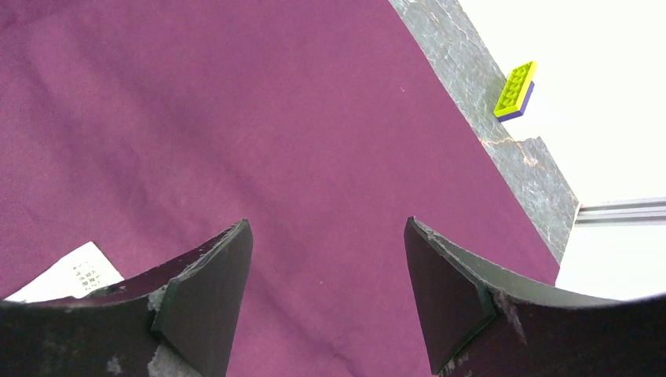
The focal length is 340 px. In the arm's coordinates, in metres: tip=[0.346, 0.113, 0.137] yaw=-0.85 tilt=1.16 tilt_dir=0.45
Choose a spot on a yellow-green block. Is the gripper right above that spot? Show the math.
Yellow-green block: pixel (512, 98)
Where the gripper would land: (242, 239)
Offset right in the image ≈ 0.340 m
Offset up in the image ≈ 0.192 m
Image right, in the arm's axes = (cos(yaw), sin(yaw)) = (cos(-0.85), sin(-0.85)) = (0.660, -0.751)
Image up, in the arm's axes = (-sin(yaw), cos(yaw)) = (0.751, 0.660)
Move = offset right * image right + offset up * image up = 0.340 * (0.660, -0.751) + 0.192 * (0.751, 0.660) = (0.369, -0.129) m
Target = tip + move = (0.346, 0.113) + (0.369, -0.129) = (0.715, -0.016) m
Length of the move = sqrt(0.369^2 + (-0.129)^2) = 0.391 m
Lined up (within 0.02 m)? 0.391 >= 0.02, so no
